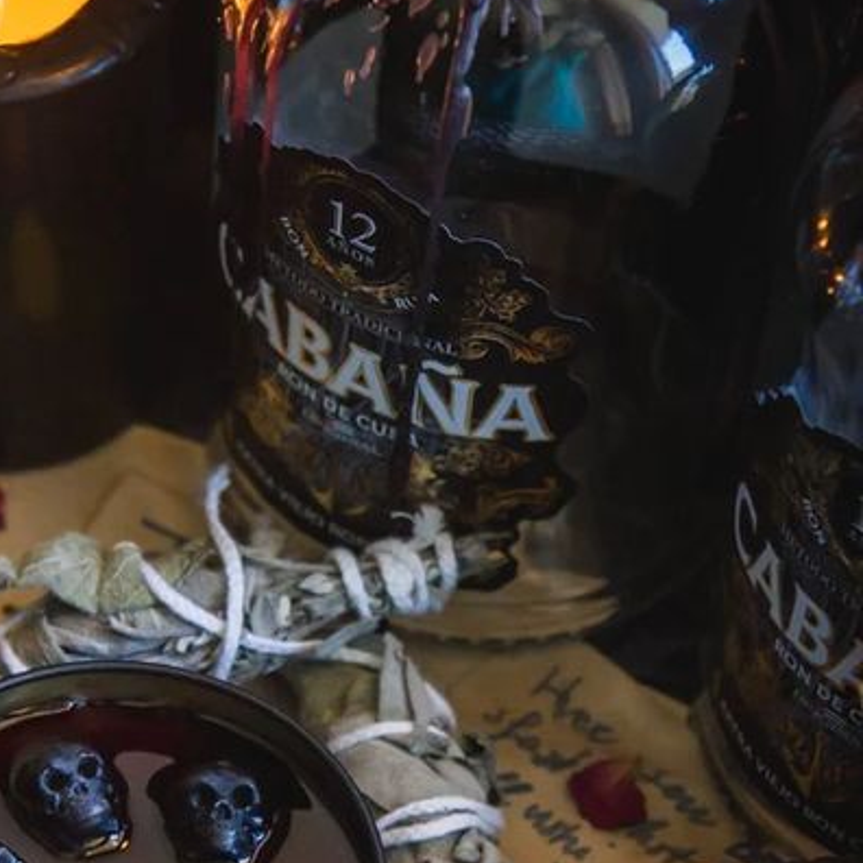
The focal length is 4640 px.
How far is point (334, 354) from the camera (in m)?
0.73
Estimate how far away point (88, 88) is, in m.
0.73
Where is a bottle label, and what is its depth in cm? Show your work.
Location: (393, 360)
Edge pixels: (262, 181), (528, 517)
Apparent size = √((528 − 262)² + (517 − 181)²) = 429 px
True size ≈ 6.7 cm
Distance = focal length × true size ÷ apparent size = 4640 × 6.7 ÷ 429 = 72.5 cm
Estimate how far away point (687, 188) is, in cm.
71.7
